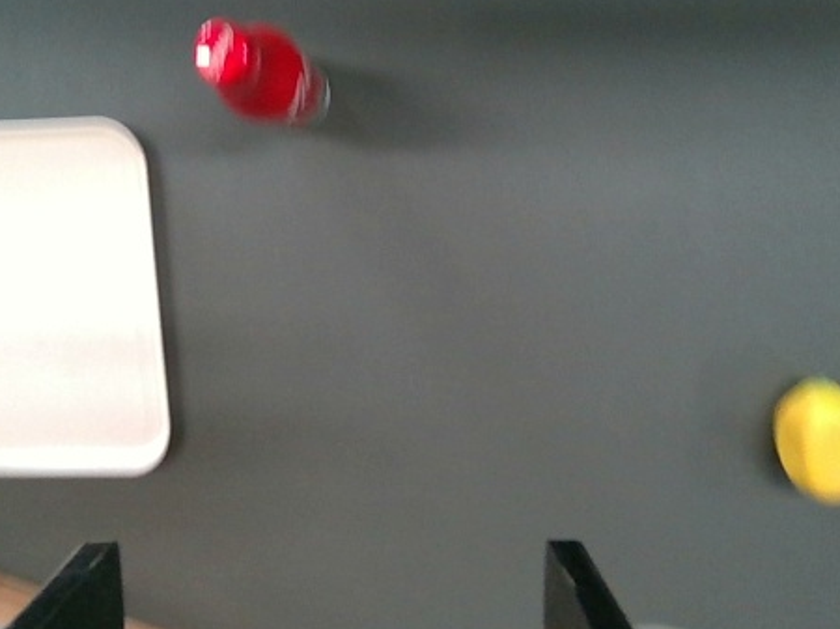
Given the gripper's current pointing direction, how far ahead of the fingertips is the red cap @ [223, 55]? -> 20 cm.
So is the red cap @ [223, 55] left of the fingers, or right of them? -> Left.
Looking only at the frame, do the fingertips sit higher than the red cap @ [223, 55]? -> No.
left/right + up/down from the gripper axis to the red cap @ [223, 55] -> Left by 6 cm; up by 15 cm.
